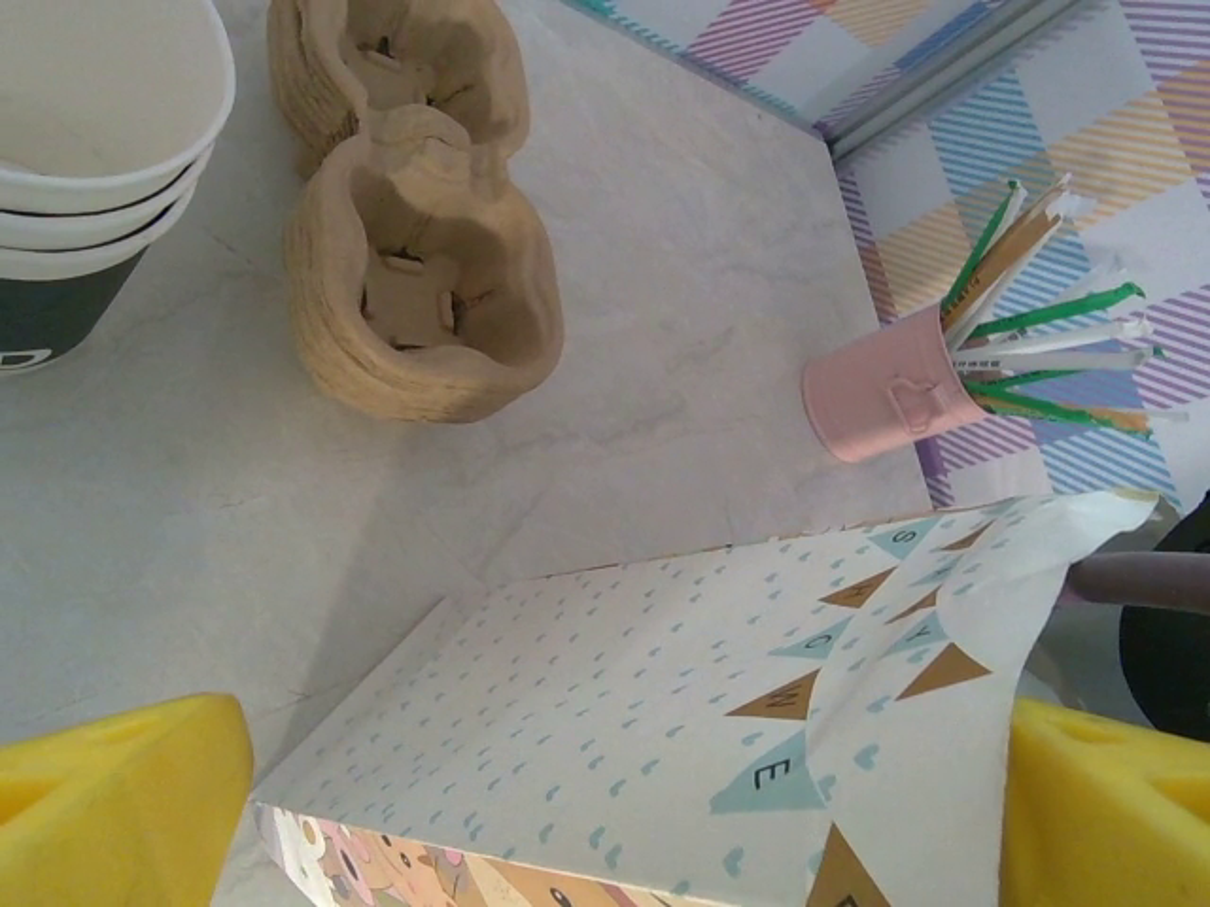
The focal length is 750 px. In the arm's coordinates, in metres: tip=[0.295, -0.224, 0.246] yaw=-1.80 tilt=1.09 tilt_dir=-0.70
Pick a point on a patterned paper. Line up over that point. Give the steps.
Patterned paper: pixel (759, 726)
Where the gripper would land: (161, 789)
Gap right in the image ≈ 0.039 m
Gap up in the image ≈ 0.004 m
Image right, in the arm's axes = (cos(yaw), sin(yaw)) = (cos(-1.80), sin(-1.80)) = (-0.227, -0.974)
Image up, in the arm's axes = (-sin(yaw), cos(yaw)) = (0.974, -0.227)
Move = gap right * image right + gap up * image up = 0.039 * (-0.227, -0.974) + 0.004 * (0.974, -0.227) = (-0.005, -0.039) m
Target = tip + move = (0.295, -0.224) + (-0.005, -0.039) = (0.290, -0.263) m
Distance to move = sqrt((-0.005)^2 + (-0.039)^2) = 0.039 m
Already lined up (within 0.02 m)? 0.039 >= 0.02, so no
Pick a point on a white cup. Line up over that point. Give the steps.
White cup: pixel (116, 85)
Where the gripper would land: (161, 789)
Gap right in the image ≈ -0.074 m
Gap up in the image ≈ 0.140 m
Image right, in the arm's axes = (cos(yaw), sin(yaw)) = (cos(-1.80), sin(-1.80)) = (-0.227, -0.974)
Image up, in the arm's axes = (-sin(yaw), cos(yaw)) = (0.974, -0.227)
Move = gap right * image right + gap up * image up = -0.074 * (-0.227, -0.974) + 0.140 * (0.974, -0.227) = (0.153, 0.040) m
Target = tip + move = (0.295, -0.224) + (0.153, 0.040) = (0.448, -0.184) m
Distance to move = sqrt(0.153^2 + 0.040^2) = 0.158 m
Already lined up (within 0.02 m)? 0.158 >= 0.02, so no
